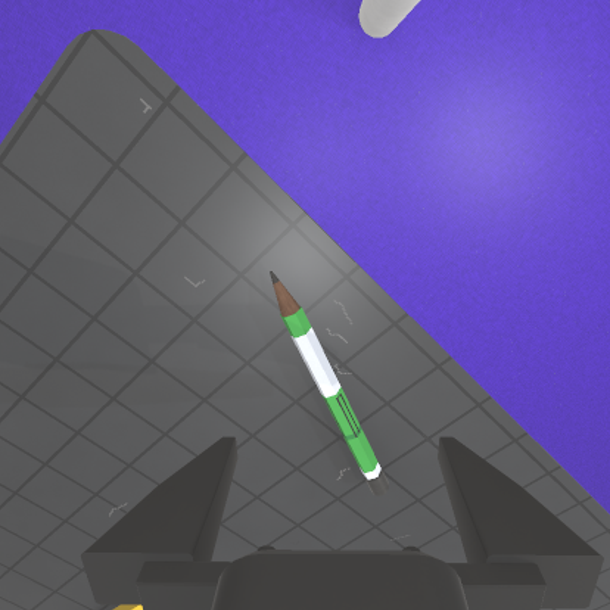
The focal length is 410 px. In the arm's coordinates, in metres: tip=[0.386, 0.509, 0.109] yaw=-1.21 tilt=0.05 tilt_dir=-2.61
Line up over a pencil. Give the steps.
Pencil: at (329, 388)
Going straight down, the gripper lands at: (335, 396)
Offset right in the image ≈ -0.004 m
Offset up in the image ≈ 0.005 m
Image right, in the arm's axes = (cos(yaw), sin(yaw)) = (cos(-1.21), sin(-1.21)) = (0.353, -0.936)
Image up, in the arm's axes = (-sin(yaw), cos(yaw)) = (0.936, 0.353)
Move = offset right × image right + offset up × image up = -0.004 × (0.353, -0.936) + 0.005 × (0.936, 0.353) = (0.003, 0.006) m
New position = tip + move = (0.386, 0.509) + (0.003, 0.006) = (0.389, 0.515) m
Length of the move = √(0.003² + 0.006²) = 0.007 m
Lined up before moving (within 0.02 m)? 0.007 < 0.02, so yes
